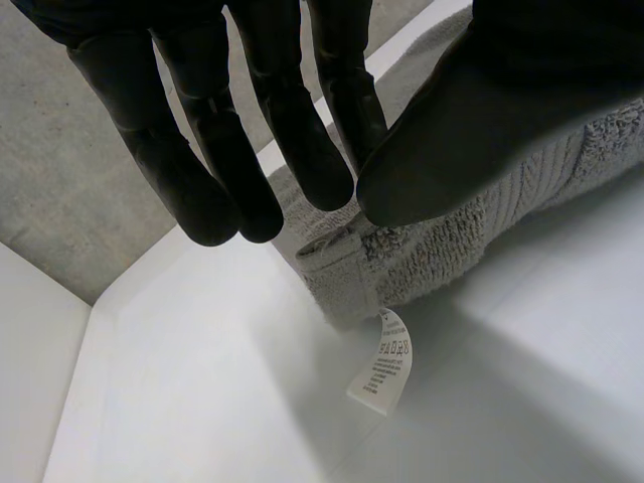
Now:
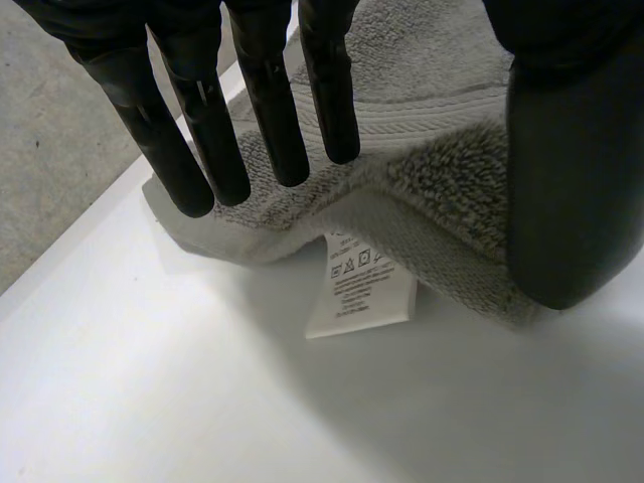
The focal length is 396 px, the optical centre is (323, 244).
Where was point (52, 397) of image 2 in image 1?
[285, 297]
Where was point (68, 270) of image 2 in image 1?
hidden
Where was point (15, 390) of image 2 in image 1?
[235, 293]
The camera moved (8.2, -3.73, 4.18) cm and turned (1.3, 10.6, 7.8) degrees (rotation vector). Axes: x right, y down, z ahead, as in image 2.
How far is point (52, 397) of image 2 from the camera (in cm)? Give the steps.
Same point in image 1: (285, 297)
Lens distortion: small
Corrected for the turn = (285, 297) rotated by (-1.3, -10.6, -7.8) degrees = (217, 318)
Shift in x = 217 - 52 = 165 px
Pixels from centre = 217 - 323 = -106 px
Depth = (focal length * move right - pixels from centre * move ahead) / shift = (396 * 8.2 - (-106) * 4.18) / 165 = (3247.2 - (-443.08)) / 165 = 3690.28 / 165 = 22.4 cm
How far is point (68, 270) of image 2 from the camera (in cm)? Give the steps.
Same point in image 1: hidden, so can't triangulate
Depth by eye: about 38.6 cm
